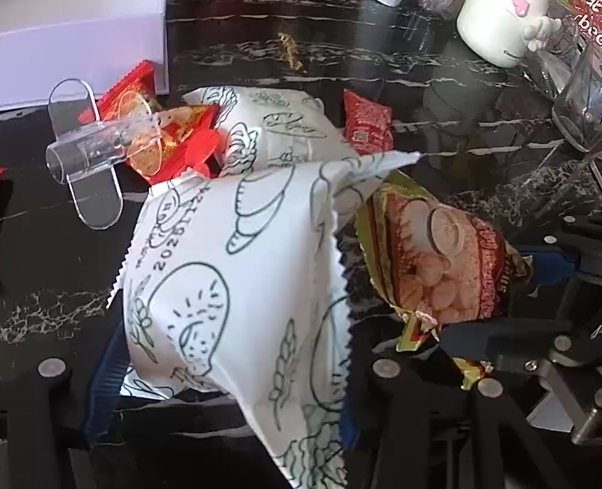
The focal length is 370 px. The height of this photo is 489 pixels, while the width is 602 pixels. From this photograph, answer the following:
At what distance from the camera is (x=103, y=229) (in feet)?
0.52

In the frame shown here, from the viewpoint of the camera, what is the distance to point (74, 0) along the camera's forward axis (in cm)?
24.2

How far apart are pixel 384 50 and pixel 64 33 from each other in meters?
0.27

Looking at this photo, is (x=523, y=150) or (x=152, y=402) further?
(x=523, y=150)

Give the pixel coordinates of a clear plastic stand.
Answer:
(94, 150)

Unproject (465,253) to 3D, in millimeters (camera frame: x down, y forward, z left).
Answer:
(5, 123, -60)

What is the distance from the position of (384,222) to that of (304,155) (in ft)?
0.15

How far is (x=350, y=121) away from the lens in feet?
0.76

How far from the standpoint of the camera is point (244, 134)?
15.4cm

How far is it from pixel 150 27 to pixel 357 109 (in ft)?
0.47

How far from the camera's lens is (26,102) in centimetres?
17.4

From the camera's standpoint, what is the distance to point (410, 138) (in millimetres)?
248

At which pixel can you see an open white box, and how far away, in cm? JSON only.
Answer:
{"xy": [40, 37], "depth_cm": 14.1}

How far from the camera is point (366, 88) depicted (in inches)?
10.43

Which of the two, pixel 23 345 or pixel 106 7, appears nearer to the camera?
pixel 23 345

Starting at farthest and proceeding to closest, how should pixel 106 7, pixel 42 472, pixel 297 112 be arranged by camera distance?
pixel 106 7, pixel 297 112, pixel 42 472

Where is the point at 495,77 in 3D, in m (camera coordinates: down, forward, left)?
(-0.178, 0.353, -0.237)

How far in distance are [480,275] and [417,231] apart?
0.03 m

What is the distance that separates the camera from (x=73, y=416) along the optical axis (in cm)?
5.9
